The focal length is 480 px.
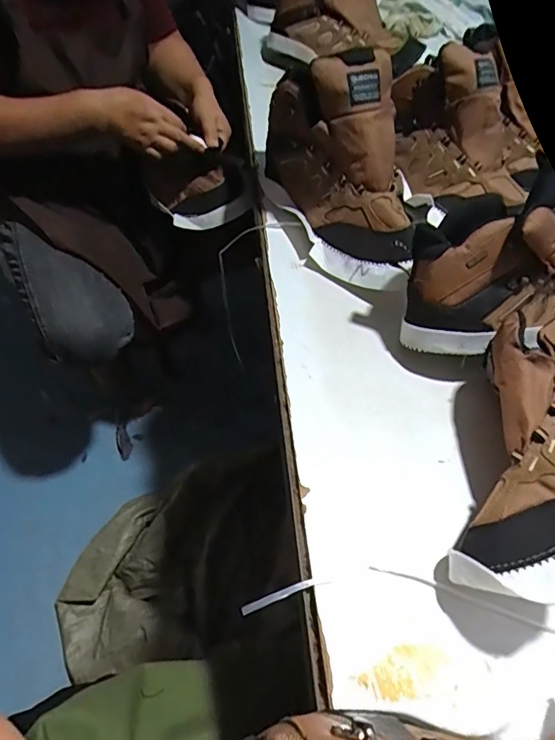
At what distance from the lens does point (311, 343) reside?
49.6cm

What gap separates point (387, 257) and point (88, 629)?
3.025ft

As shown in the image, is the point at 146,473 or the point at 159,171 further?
the point at 146,473

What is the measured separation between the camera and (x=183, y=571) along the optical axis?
98.1cm

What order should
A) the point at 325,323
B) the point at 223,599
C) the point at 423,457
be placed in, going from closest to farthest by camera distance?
the point at 423,457 < the point at 325,323 < the point at 223,599

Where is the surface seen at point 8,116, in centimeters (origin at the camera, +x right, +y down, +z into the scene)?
(-42.3, -39.8, 75.5)

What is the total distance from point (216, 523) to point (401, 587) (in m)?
0.72

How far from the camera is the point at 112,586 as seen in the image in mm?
1013

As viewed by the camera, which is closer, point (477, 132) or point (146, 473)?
point (477, 132)

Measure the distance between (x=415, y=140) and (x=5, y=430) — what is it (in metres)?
1.43

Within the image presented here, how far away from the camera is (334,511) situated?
389 millimetres

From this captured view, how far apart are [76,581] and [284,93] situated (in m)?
0.98

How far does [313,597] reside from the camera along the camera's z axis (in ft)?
1.14

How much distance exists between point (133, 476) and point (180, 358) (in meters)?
0.34

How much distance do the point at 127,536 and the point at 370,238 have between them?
828mm

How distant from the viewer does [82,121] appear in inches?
32.20

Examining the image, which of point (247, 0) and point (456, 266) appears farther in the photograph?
point (247, 0)

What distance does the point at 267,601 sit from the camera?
340 mm

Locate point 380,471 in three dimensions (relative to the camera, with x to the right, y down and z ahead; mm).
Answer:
(89, 87, 414)

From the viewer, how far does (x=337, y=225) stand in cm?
55.4

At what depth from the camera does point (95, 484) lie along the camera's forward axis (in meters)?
1.21

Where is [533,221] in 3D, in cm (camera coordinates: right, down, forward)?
(21.4, -12.4, 40.2)

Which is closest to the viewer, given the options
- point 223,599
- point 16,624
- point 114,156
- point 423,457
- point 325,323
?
point 423,457
